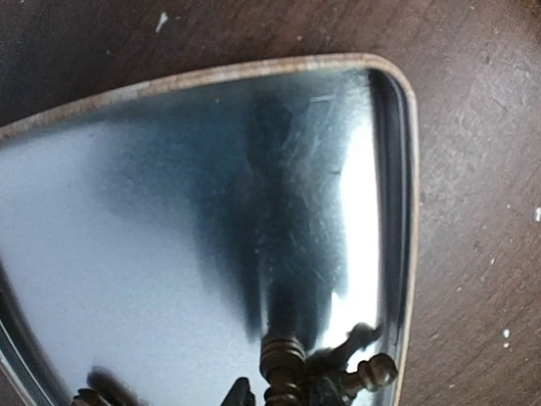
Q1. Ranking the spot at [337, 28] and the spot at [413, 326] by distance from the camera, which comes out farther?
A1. spot at [413, 326]

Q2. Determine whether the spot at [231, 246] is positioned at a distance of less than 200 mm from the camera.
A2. yes

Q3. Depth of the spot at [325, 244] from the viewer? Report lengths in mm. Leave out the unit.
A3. 92

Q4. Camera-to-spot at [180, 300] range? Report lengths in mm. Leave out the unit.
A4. 100

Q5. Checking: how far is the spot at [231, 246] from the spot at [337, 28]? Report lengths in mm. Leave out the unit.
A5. 66

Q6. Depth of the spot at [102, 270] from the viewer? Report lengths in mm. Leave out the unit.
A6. 99

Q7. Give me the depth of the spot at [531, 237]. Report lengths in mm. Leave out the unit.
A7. 89

